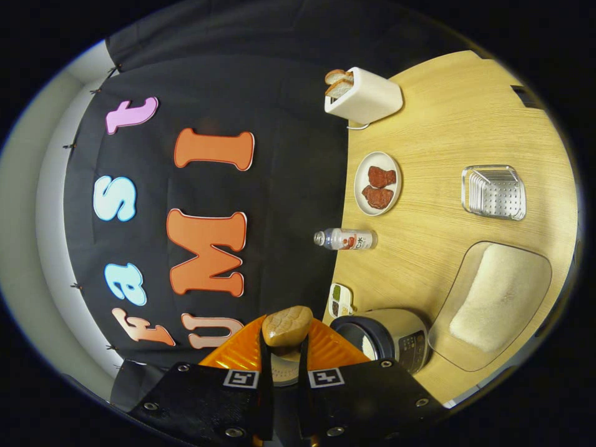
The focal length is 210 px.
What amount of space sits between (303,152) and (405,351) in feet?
2.455

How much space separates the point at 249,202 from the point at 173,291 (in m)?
0.520

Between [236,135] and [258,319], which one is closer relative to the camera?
[258,319]

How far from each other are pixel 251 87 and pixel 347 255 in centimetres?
84.7

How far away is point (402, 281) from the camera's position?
1.481 ft

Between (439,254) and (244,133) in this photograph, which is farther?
(244,133)

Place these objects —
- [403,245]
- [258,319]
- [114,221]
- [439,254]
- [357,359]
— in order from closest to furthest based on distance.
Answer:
[357,359]
[258,319]
[439,254]
[403,245]
[114,221]

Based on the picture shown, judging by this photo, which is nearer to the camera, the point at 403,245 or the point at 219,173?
the point at 403,245

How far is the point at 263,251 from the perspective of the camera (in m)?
0.738

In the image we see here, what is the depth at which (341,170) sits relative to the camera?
77.3 centimetres

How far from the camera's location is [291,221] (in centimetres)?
75.0

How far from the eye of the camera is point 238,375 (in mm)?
59

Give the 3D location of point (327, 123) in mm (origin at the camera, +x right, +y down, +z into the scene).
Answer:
(127, -465, 718)

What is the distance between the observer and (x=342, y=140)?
2.463 ft

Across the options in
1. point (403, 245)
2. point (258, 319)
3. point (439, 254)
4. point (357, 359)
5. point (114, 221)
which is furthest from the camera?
point (114, 221)

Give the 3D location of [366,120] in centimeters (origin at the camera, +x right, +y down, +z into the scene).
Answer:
(21.9, -36.5, 52.1)

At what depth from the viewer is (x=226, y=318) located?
74.0 centimetres

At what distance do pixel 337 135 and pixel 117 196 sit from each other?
0.930m

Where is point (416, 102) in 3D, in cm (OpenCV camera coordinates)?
(31.4, -35.1, 35.2)

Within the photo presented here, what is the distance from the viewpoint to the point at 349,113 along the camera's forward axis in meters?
0.494

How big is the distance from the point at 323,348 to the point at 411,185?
1.571ft

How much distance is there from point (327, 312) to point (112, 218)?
3.476 ft

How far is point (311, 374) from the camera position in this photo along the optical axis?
6.4cm
